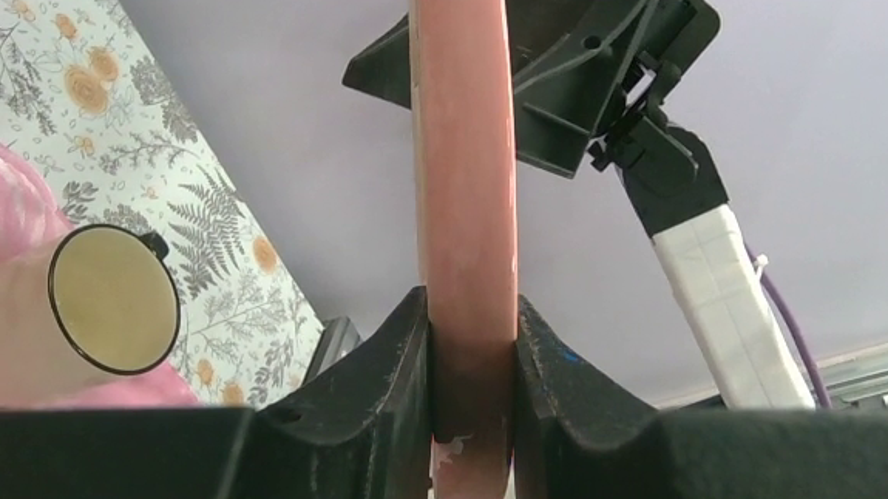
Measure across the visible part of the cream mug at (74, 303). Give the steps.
Real size ≈ 8.1 cm
Edges: (56, 240), (98, 386)
Size in the image = √((98 - 56)² + (386 - 240)²) = 152 px
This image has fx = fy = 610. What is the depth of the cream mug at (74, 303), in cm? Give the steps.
Distance from the camera = focal length × real size / size in the image = 610 × 8.1 / 152 = 32.5 cm
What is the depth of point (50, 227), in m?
0.39
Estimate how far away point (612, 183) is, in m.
0.67
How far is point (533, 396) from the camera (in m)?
0.08
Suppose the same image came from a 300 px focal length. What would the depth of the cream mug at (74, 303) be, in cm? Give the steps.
Distance from the camera = focal length × real size / size in the image = 300 × 8.1 / 152 = 16.0 cm
